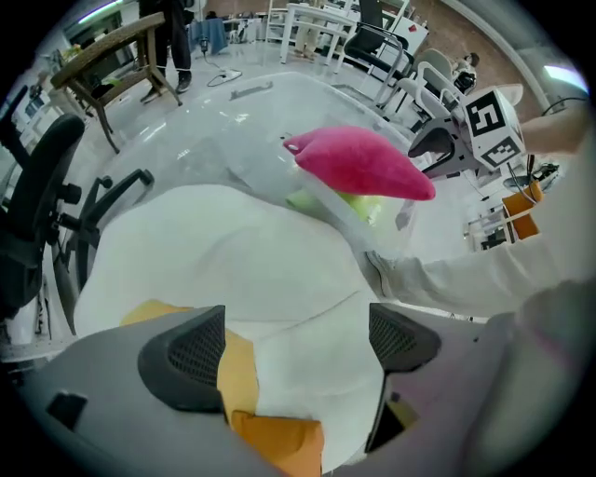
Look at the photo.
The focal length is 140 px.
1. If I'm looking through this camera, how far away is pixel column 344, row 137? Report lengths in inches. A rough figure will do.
approx. 8 in
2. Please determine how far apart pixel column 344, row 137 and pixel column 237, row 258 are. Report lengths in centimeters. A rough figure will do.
approx. 26 cm
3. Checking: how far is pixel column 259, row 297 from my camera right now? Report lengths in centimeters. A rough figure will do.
approx. 22 cm
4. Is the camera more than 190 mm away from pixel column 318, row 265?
yes
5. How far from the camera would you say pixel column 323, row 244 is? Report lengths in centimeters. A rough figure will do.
approx. 26 cm
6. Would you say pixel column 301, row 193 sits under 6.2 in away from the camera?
no
